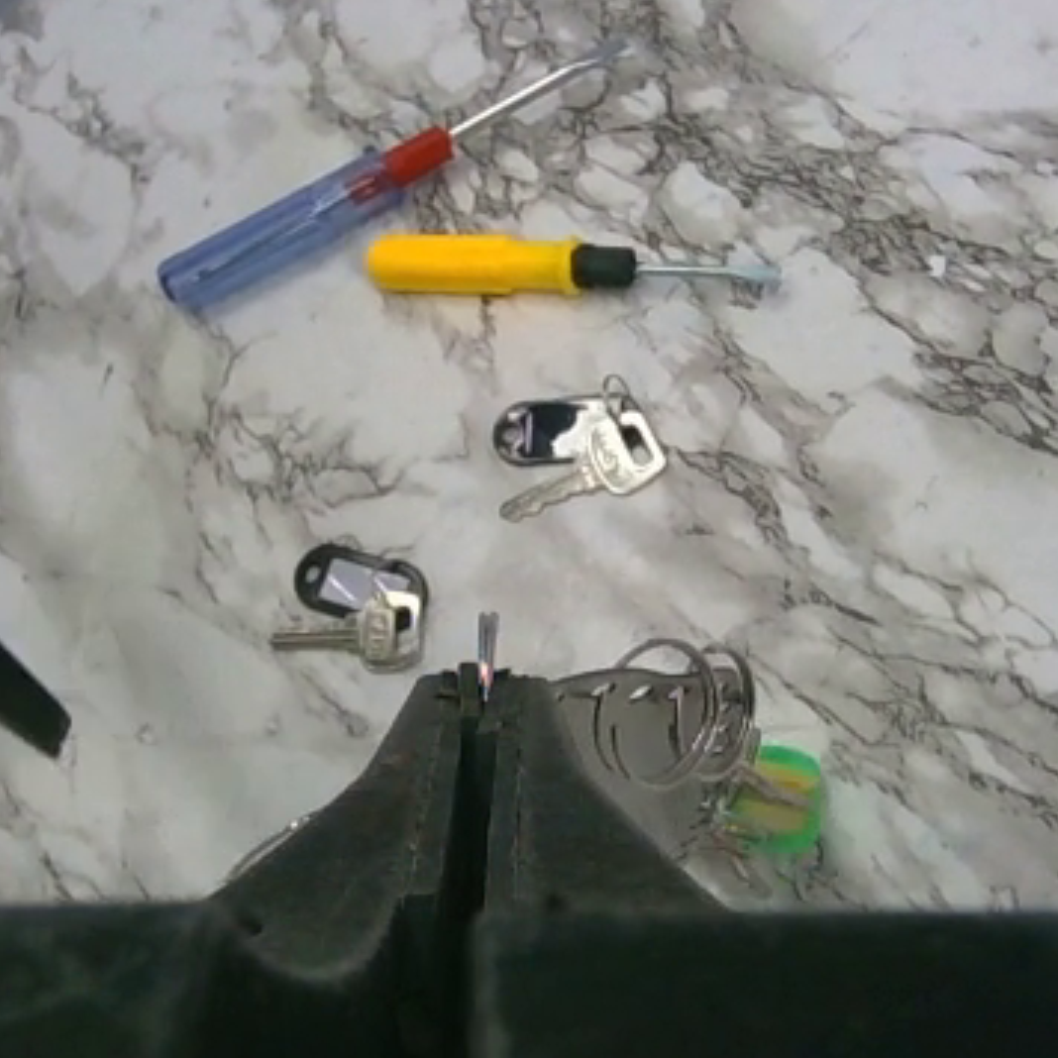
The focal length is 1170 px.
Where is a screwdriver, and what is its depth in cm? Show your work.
Location: (301, 224)
Edges: (166, 295), (629, 46)
Size in pixels = √((629 − 166)² + (295 − 46)²) = 526 px
True size ≈ 19.8 cm
Depth = focal length × true size ÷ size in pixels = 1170 × 19.8 ÷ 526 = 44.0 cm
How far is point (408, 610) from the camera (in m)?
0.362
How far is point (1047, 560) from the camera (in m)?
0.309
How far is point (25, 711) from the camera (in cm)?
19.6
